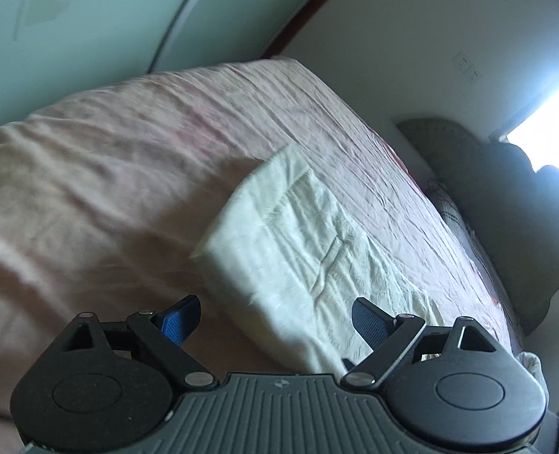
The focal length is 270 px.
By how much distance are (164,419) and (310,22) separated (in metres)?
1.591

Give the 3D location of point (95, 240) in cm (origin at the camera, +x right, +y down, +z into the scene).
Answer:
(-11.0, 0.7, 13.7)

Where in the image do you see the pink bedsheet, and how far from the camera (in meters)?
(111, 180), 0.161 meters

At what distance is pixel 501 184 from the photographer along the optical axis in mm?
1156

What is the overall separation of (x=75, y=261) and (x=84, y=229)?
21mm

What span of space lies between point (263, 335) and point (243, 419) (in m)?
0.116

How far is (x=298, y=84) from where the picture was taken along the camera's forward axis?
49.1 centimetres

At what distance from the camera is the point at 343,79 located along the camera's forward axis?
127.6cm

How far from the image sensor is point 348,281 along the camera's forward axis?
0.260m

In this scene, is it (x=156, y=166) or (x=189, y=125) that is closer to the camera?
(x=156, y=166)

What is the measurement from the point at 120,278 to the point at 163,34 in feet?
2.393

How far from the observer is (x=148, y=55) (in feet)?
1.933

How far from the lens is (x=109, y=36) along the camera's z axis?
1.352 feet

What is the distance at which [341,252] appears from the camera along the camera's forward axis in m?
0.268

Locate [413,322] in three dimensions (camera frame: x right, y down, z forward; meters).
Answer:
(0.049, 0.035, 0.088)

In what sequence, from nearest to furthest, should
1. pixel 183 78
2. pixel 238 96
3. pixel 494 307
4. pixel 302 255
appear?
pixel 302 255, pixel 183 78, pixel 238 96, pixel 494 307

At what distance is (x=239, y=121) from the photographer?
29.5 centimetres

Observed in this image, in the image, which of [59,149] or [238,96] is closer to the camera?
[59,149]
